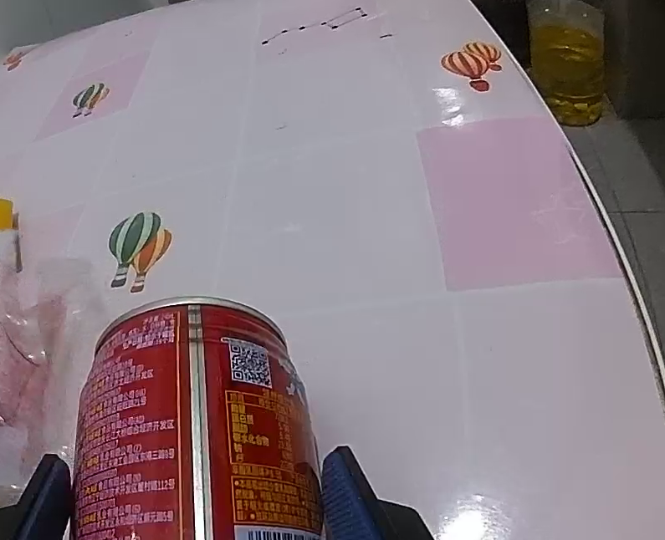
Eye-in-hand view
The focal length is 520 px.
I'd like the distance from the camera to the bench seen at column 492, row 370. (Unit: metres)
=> about 0.175 metres
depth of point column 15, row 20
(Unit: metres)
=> about 0.617 metres
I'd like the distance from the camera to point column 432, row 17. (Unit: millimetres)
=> about 343 millimetres
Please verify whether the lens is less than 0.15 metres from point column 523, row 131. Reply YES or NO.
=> NO
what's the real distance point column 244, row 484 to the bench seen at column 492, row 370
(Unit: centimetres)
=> about 10.9 centimetres
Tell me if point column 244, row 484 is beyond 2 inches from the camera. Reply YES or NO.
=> YES
